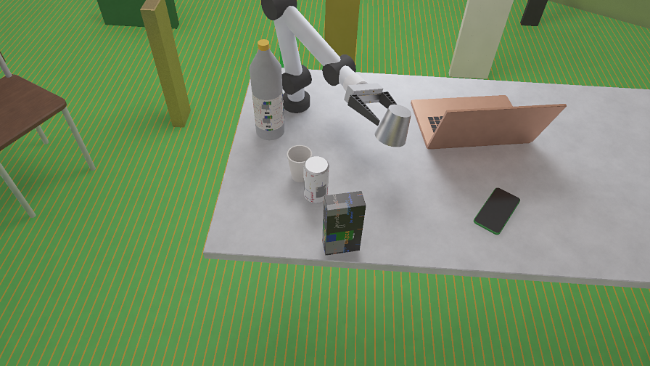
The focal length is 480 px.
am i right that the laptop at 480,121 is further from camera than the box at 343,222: yes
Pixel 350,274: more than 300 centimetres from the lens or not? no
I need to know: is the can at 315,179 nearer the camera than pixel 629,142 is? yes
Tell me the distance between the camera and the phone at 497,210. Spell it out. one hundred thirty-one centimetres
